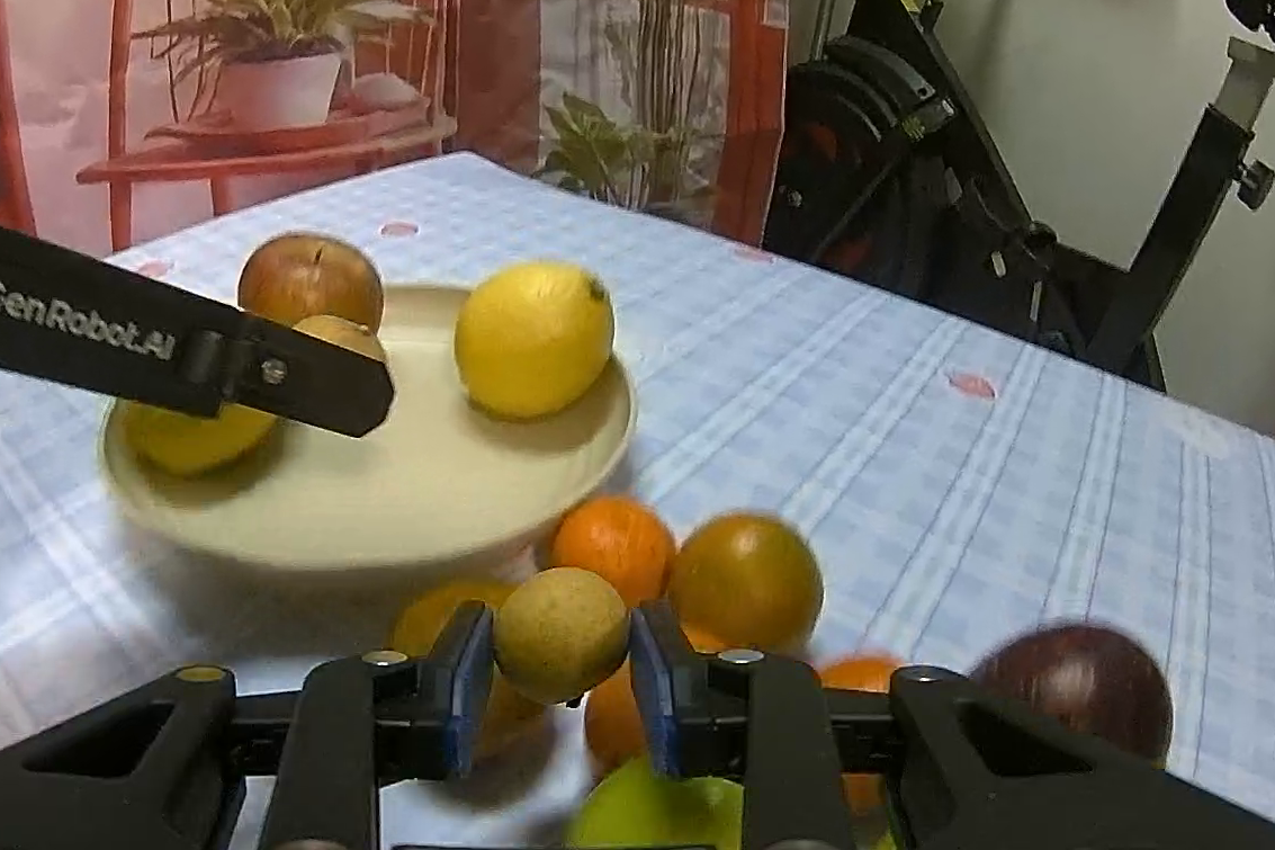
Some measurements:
If a person looks straight into the lens, is the exercise bike near (896,190) on their left side relative to the apple near (295,277)?
Yes
With +z pointing forward from the camera, does the apple near (295,277) have the lesser z coordinate compared with the exercise bike near (896,190)?
Yes
If the image were flipped top-to-bottom, would the exercise bike near (896,190) lie to the left or right of the apple near (295,277)?
Right
After exchanging the two side halves of this picture, would the right half contain the part of the beige plate near (446,485)?
Yes
Suppose the exercise bike near (896,190) were placed in the lemon near (533,333)'s spot. Would it appear larger in the camera image than it does now?
Yes
